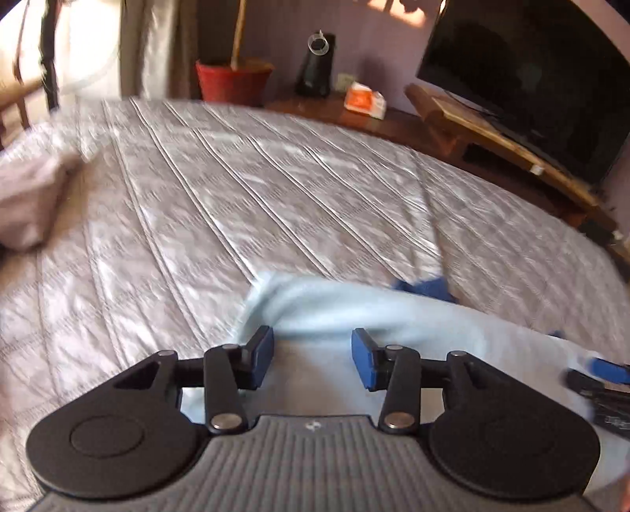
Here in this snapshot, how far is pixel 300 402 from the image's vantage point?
13.9 centimetres

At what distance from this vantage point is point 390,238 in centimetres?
25.0

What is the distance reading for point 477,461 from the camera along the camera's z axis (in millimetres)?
41

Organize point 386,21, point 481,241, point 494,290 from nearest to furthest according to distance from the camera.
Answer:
point 494,290, point 481,241, point 386,21

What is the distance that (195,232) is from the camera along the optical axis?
21.6 centimetres

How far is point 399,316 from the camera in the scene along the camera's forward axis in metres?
0.17

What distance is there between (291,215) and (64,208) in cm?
22.9

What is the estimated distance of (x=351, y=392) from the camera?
0.480 ft

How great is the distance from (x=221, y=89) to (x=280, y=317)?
0.85m

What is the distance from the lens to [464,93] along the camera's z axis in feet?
2.61

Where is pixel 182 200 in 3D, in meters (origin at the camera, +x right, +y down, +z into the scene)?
(-0.115, -0.058, 0.239)

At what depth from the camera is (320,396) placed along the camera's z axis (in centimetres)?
14.3

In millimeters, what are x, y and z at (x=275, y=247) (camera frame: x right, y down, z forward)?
(-27, -14, 221)

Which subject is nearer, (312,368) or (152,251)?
(312,368)

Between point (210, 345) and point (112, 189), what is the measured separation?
0.20 meters

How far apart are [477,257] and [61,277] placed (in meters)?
0.37

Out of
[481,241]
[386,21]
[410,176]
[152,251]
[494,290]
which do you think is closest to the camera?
[152,251]

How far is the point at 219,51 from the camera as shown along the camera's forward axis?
0.94 metres

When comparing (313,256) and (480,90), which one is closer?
(313,256)

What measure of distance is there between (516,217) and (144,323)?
46.1cm

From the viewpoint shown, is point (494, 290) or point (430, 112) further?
point (430, 112)

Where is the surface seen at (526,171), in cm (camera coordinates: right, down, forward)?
(87.3, -38.1, 90.1)

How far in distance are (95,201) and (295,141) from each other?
0.25 metres
